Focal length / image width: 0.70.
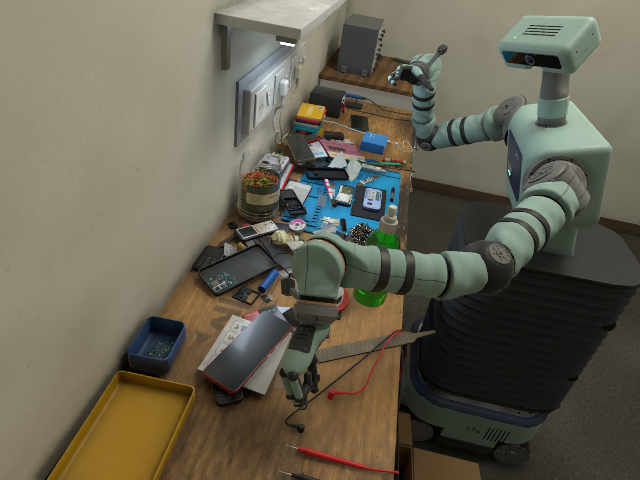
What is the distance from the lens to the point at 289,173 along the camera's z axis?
53.32 inches

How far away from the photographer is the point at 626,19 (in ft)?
7.711

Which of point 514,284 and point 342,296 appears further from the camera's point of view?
point 514,284

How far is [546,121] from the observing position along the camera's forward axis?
1057 mm

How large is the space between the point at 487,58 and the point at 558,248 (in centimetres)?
177.4

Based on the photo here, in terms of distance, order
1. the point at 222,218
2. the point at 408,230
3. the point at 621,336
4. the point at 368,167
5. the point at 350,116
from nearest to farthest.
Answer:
the point at 222,218
the point at 368,167
the point at 350,116
the point at 621,336
the point at 408,230

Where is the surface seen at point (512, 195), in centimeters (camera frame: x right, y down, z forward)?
(50.6, -11.7, 119.1)

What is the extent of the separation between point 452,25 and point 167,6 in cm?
226.8

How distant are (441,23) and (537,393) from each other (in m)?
2.024

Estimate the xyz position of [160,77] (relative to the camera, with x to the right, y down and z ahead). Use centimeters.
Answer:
(-23.5, -23.9, 66.7)

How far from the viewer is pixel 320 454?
670 millimetres

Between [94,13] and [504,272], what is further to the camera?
[504,272]

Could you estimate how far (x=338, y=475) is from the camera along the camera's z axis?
2.159ft

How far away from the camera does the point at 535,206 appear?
829 millimetres

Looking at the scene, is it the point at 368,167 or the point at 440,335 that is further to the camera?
the point at 368,167

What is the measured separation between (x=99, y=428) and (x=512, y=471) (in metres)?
1.385

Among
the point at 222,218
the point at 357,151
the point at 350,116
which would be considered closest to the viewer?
the point at 222,218

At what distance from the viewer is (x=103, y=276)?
63.4 centimetres

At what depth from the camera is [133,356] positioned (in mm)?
732

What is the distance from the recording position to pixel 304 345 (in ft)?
2.075

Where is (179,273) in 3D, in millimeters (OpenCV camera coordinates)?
(-285, 68, 918)

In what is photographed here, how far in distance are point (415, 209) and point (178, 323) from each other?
225.8 cm

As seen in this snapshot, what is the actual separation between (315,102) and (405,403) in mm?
1182
